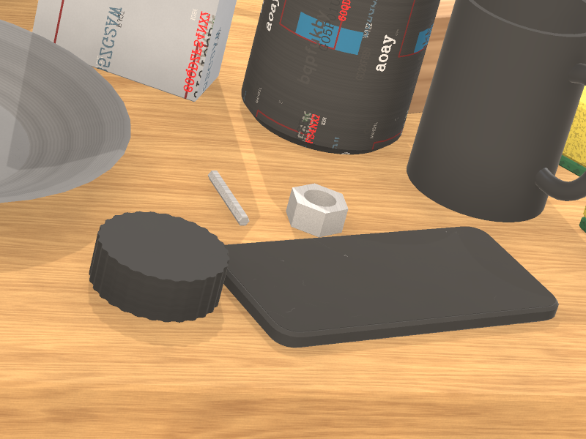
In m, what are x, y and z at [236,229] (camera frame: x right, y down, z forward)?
(-0.027, 0.005, 1.025)

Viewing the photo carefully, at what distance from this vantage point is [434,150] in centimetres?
109.4

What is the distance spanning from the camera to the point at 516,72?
3.467ft

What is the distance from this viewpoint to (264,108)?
3.669 feet

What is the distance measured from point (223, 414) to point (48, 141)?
20.1 centimetres

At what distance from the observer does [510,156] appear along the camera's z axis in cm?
107.8

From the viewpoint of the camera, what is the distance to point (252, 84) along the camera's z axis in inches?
44.33

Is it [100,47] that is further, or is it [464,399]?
[100,47]

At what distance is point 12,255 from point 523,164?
275mm

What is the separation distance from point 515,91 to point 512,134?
2.4 cm

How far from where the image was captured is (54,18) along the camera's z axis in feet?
3.737

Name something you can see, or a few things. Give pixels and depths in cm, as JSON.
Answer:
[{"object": "cap", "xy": [158, 266], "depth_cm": 93.4}]

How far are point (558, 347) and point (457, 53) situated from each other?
16.5cm

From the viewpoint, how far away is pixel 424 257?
3.370 feet

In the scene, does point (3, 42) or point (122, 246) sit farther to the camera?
point (3, 42)

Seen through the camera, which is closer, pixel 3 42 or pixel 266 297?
pixel 266 297

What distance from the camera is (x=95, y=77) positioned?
3.540 feet

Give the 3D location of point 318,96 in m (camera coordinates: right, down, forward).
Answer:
(0.013, -0.063, 1.100)
